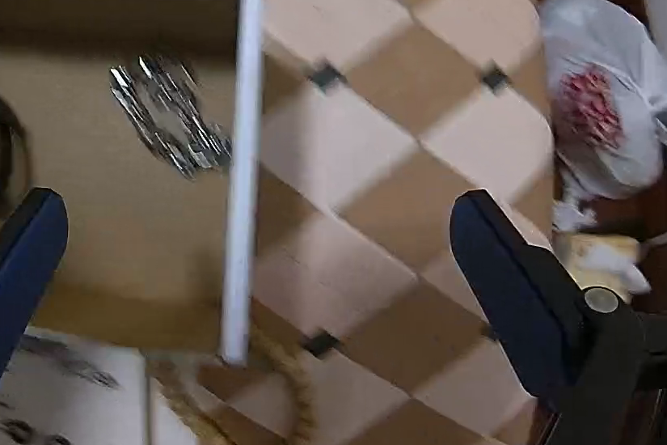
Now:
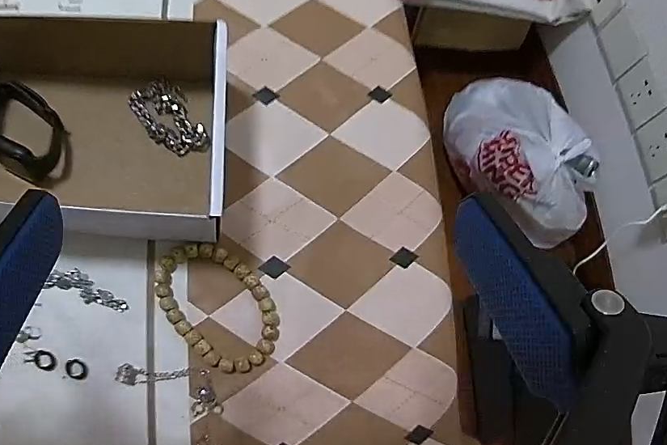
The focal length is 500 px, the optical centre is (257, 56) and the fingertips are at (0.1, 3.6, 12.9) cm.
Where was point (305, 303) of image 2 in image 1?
[356, 388]
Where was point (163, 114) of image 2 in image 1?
[165, 110]
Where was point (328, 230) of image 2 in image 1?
[401, 292]
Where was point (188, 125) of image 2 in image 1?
[201, 130]
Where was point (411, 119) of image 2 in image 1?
[534, 118]
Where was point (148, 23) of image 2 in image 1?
out of view
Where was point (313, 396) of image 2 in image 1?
out of view
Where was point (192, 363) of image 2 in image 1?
out of view
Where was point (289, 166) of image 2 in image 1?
[353, 193]
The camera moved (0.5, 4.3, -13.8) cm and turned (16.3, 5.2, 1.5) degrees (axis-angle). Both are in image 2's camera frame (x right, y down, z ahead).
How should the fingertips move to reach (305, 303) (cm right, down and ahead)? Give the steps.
Match in image 1: (356, 388)
Lens distortion: too large to triangulate
Depth by eye ≈ 27.6 cm
Right of the camera ≈ 2.9 cm
Down from the camera ≈ 15.0 cm
From the fingertips = (right, down, depth) − fingertips = (2.9, 15.0, 27.6) − (0.1, 3.6, 12.9) = (2.8, 11.4, 14.7) cm
Between the fingers? no
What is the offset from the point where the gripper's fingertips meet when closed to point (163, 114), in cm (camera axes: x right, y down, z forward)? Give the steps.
Match in image 1: (165, 110)
Lens distortion: small
With the camera's turn undone = (165, 110) rotated by (-16.3, -5.2, -1.5) degrees = (111, 269)
Parallax in y = 269 − 114 = 155 px
Pixels from centre = 269 − 56 = 213 px
Depth = (focal length × move down − pixels from centre × move ahead) ÷ parallax = (500 × 4.3 − 213 × (-13.8)) ÷ 155 = (2150 − (-2939.4)) ÷ 155 = 5089.4 ÷ 155 = 32.8 cm
Right of the camera ≈ -6.3 cm
Down from the camera ≈ 3.9 cm
From the fingertips = (right, down, depth) − fingertips = (-6.3, 3.9, 32.8) − (0.1, 3.6, 12.9) = (-6.4, 0.3, 19.9) cm
Between the fingers? no
